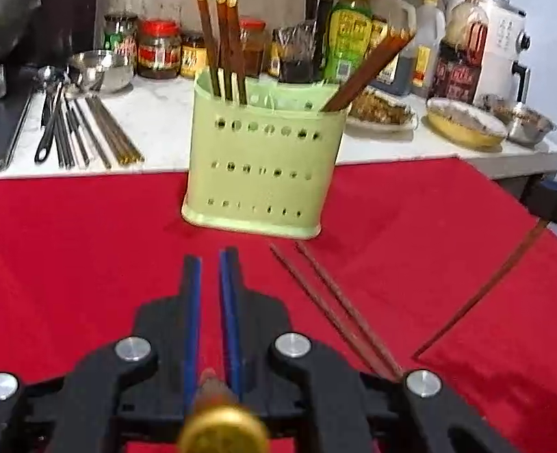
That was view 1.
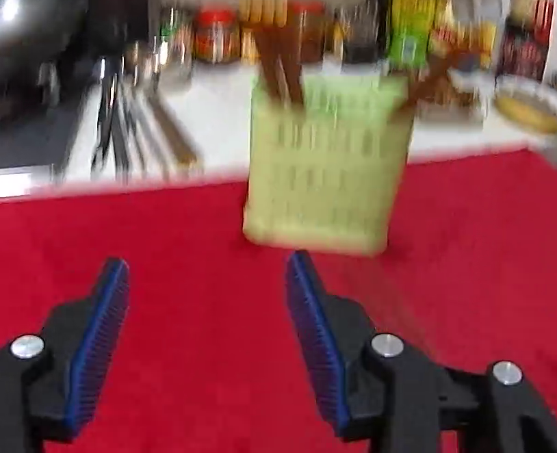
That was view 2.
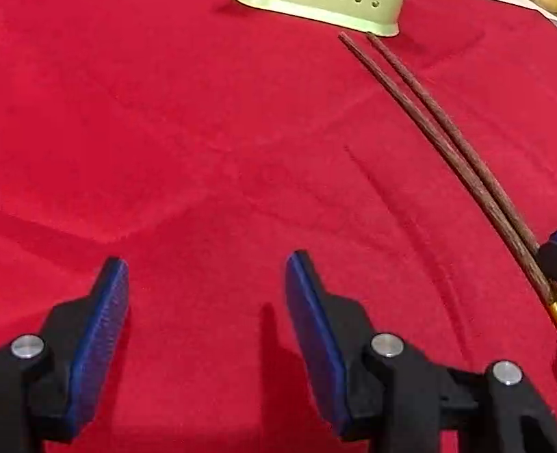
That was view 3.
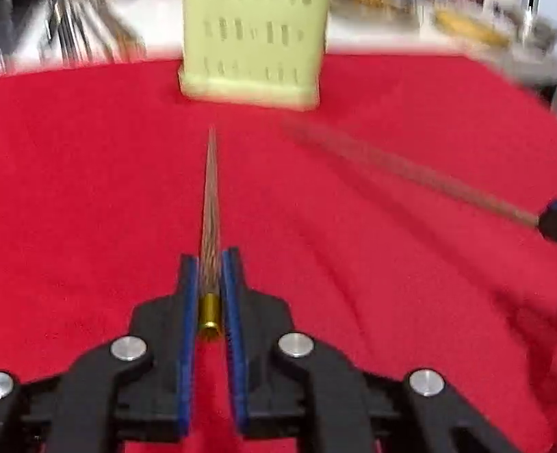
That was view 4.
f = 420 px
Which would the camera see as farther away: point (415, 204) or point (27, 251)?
point (415, 204)
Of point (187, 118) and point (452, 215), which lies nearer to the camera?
point (452, 215)
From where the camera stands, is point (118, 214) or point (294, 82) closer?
point (118, 214)
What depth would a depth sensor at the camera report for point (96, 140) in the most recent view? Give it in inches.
12
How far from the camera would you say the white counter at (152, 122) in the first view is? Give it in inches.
24
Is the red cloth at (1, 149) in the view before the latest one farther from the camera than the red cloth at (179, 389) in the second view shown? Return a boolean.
false
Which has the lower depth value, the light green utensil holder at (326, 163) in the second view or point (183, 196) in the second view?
light green utensil holder at (326, 163) in the second view
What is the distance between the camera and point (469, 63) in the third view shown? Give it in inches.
12
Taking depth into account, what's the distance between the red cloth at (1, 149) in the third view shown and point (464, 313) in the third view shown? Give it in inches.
9
